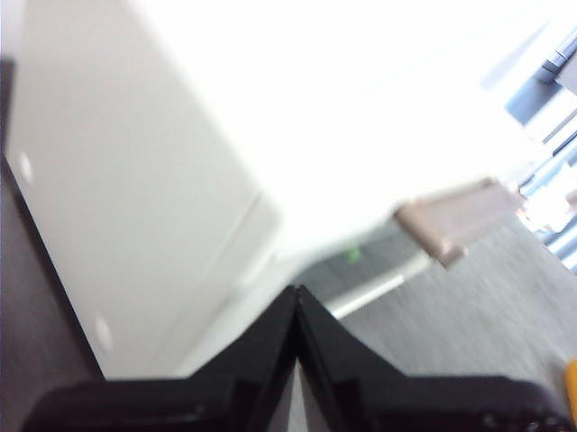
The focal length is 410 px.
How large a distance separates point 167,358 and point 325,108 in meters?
0.13

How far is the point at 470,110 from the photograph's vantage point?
303 millimetres

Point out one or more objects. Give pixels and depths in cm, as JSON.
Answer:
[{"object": "beige handle bar", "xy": [451, 225], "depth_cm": 18.9}, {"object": "oven", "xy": [136, 180], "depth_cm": 16.7}]

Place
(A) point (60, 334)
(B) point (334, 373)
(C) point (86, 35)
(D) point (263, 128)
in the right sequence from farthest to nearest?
(A) point (60, 334) → (C) point (86, 35) → (D) point (263, 128) → (B) point (334, 373)

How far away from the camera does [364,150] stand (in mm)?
165

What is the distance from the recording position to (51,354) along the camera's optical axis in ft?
0.82

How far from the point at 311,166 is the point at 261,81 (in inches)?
1.65

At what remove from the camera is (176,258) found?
0.16 metres

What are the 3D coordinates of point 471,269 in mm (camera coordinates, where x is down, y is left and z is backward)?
(78, -257, -601)

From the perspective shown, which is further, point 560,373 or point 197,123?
point 560,373

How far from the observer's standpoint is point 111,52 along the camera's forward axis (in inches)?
6.39

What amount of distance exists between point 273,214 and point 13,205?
274 millimetres

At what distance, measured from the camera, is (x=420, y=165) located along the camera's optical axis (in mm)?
186

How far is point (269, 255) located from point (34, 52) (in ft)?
0.61

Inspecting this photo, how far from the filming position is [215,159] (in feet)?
0.43

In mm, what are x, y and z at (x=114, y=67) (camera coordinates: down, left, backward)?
(-59, 71, -162)

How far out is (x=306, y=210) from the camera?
123 millimetres

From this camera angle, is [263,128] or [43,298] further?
[43,298]
